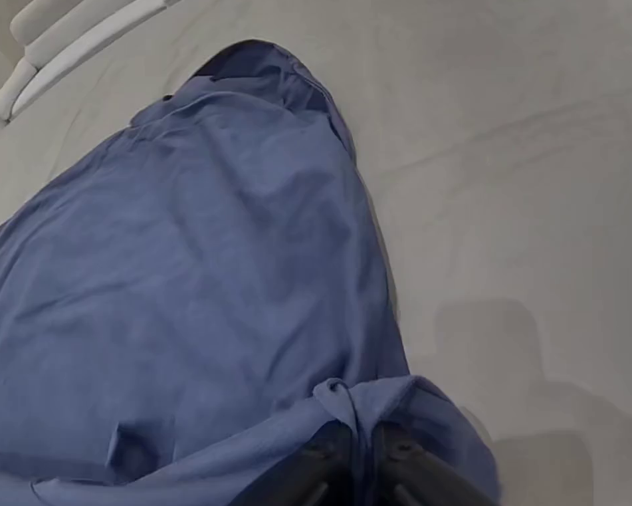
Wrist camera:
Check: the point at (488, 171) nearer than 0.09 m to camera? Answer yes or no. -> No.
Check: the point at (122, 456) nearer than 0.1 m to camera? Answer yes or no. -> No.
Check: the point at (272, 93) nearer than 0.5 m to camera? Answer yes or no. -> Yes.
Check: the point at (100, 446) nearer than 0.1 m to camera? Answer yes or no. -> No.
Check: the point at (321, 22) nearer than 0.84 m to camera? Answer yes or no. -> Yes.
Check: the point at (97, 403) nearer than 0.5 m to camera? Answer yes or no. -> Yes.
